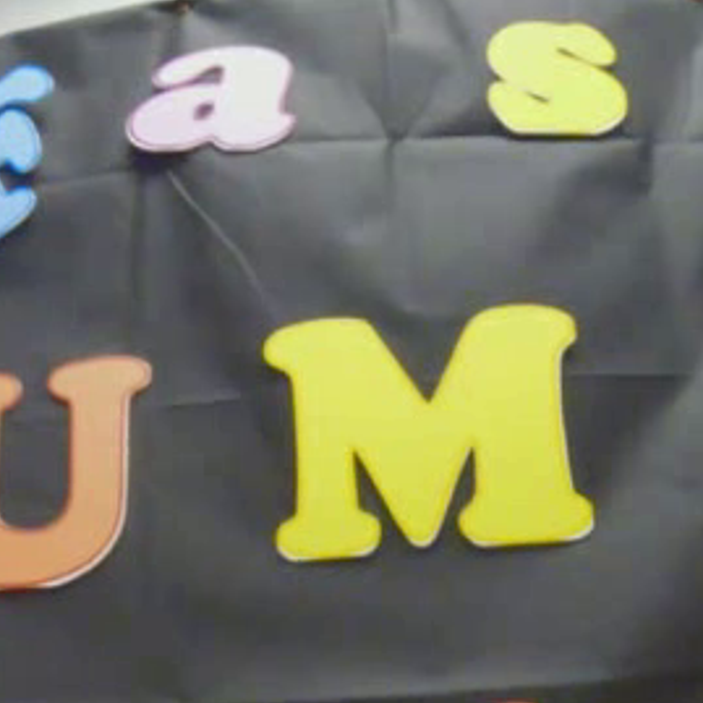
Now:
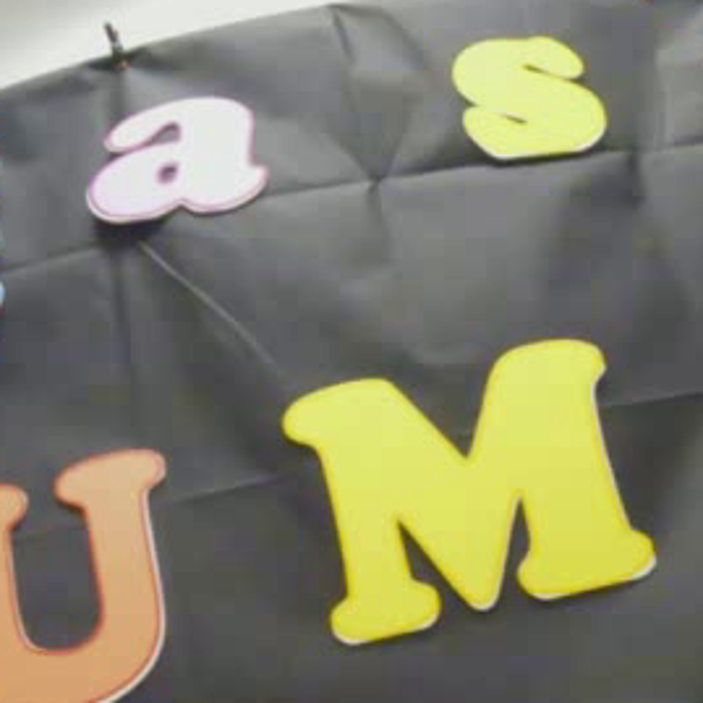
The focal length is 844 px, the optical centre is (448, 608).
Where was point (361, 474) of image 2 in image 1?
[327, 404]
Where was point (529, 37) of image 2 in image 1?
[568, 23]
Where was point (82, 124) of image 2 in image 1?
[136, 58]
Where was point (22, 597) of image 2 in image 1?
out of view
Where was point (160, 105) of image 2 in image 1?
[210, 49]
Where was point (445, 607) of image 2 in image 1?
[385, 539]
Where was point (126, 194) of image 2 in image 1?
[162, 127]
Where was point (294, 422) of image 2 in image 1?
[273, 348]
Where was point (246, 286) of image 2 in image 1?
[255, 222]
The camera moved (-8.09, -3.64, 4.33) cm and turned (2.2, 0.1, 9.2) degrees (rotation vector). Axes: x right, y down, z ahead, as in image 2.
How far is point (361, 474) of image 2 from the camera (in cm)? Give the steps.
Same point in image 1: (327, 404)
Lens distortion: too large to triangulate
Depth ~ 89.0 cm
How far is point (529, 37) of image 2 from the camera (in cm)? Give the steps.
Same point in image 1: (568, 23)
Lens distortion: too large to triangulate
Depth ~ 90.4 cm
